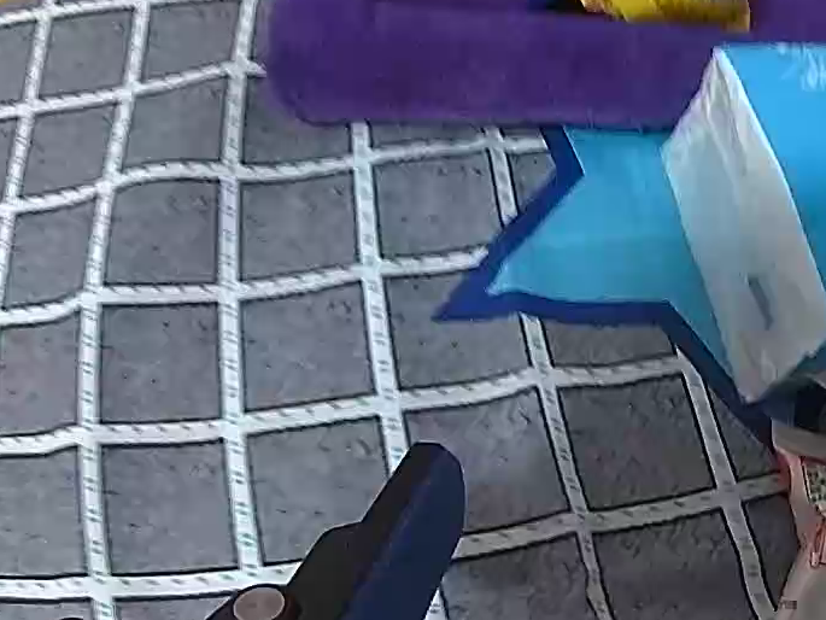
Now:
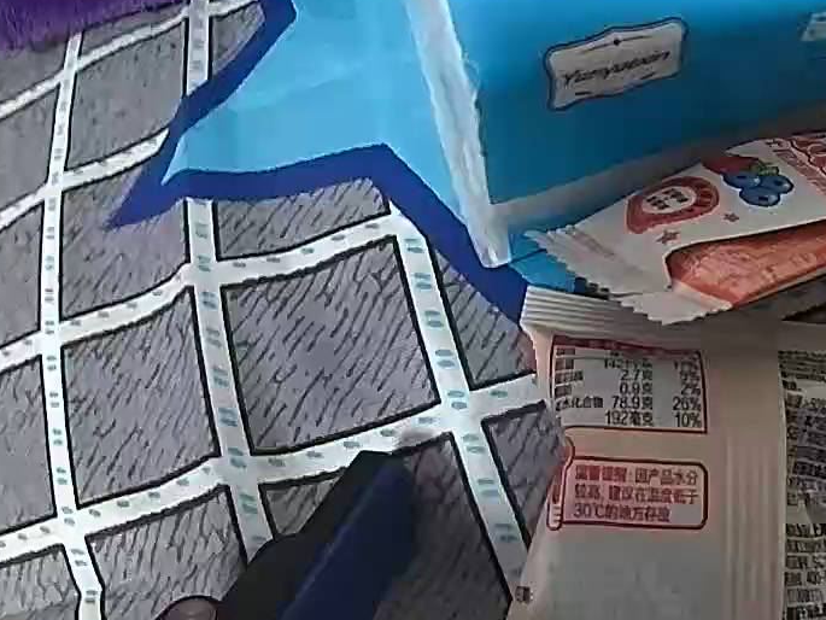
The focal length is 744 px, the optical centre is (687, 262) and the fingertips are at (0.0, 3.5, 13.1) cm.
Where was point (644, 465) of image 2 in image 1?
out of view
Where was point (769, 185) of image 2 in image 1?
out of view
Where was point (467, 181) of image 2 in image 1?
[751, 348]
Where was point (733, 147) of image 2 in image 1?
out of view
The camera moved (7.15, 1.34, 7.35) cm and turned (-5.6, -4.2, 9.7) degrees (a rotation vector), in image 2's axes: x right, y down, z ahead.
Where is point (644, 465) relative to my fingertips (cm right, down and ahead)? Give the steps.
Same point in image 1: out of view, so can't triangulate
Estimated depth ~ 10.0 cm
Right of the camera = (x - centre x) * depth / focal length = (644 - 687) * 10.0 / 744 = -0.6 cm
Down from the camera = (y - centre y) * depth / focal length = (465 - 262) * 10.0 / 744 = 2.7 cm
Offset = (right, down, depth) - fingertips = (-0.6, 2.7, 10.0) - (0.0, 3.5, 13.1) = (-0.6, -0.8, -3.1) cm
Between the fingers? maybe
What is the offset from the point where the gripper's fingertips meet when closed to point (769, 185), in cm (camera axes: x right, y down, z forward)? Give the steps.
Same point in image 1: out of view, so can't triangulate
Estimated depth ~ 11.2 cm
Right of the camera = (x - centre x) * depth / focal length = (769 - 687) * 11.2 / 744 = 1.2 cm
Down from the camera = (y - centre y) * depth / focal length = (185 - 262) * 11.2 / 744 = -1.2 cm
Offset = (right, down, depth) - fingertips = (1.2, -1.2, 11.2) - (0.0, 3.5, 13.1) = (1.2, -4.7, -1.9) cm
Between the fingers? no
